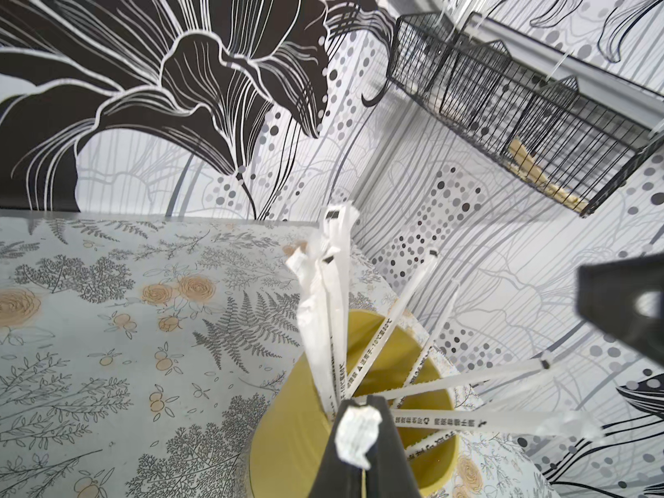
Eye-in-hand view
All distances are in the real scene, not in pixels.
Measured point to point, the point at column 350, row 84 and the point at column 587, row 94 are 13.9 in apart.
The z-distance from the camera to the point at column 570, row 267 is 16.2 in.
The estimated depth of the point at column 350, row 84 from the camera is 18.9 in.
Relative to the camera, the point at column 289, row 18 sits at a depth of 14.6 in.
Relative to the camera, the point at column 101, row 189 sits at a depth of 15.1 in.
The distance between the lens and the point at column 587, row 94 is 14.4 in.
